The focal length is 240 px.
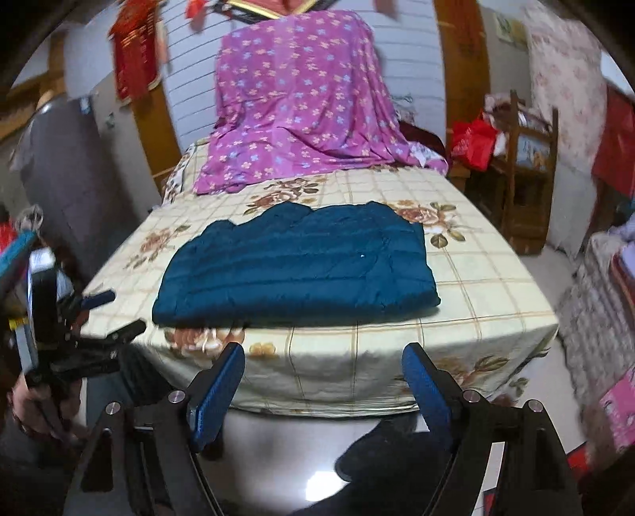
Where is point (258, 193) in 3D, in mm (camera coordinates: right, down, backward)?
(-256, -367, -955)

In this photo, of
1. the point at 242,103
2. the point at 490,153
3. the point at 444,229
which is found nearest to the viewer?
the point at 444,229

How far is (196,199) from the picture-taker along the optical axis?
1050mm

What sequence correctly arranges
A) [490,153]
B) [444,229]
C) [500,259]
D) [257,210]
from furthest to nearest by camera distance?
1. [490,153]
2. [257,210]
3. [444,229]
4. [500,259]

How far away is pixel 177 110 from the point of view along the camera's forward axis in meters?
1.13

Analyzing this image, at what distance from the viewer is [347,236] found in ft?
1.52

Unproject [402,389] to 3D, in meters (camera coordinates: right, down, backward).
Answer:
(0.181, 0.237, -0.484)

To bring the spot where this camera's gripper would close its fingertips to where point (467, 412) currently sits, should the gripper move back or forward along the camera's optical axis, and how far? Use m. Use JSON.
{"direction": "back", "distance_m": 0.059}

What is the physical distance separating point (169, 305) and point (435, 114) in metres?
1.62

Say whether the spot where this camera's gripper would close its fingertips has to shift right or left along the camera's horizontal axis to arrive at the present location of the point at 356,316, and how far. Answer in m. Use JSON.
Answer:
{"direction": "right", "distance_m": 0.058}

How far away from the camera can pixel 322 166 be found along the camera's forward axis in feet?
3.89

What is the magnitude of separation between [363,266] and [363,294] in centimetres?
5.1

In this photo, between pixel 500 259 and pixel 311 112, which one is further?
pixel 311 112

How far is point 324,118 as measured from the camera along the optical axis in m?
1.09

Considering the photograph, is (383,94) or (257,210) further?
(383,94)

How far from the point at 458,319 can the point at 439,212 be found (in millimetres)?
405

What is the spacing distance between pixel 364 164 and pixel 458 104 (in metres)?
0.79

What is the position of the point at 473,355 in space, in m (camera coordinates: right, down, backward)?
(0.285, 0.137, -0.377)

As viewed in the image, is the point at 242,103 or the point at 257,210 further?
the point at 242,103

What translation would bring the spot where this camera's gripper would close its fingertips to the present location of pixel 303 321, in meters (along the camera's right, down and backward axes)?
(-0.032, 0.035, -0.308)

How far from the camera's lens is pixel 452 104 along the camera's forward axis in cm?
102.7

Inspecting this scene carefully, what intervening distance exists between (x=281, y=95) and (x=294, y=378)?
1350 millimetres

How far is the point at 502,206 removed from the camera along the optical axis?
40.04 inches

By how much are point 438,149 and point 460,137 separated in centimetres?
19.5

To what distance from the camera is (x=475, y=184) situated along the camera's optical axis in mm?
1157

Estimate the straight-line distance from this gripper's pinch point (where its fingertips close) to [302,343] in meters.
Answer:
0.30

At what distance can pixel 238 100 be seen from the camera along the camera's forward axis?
1023mm
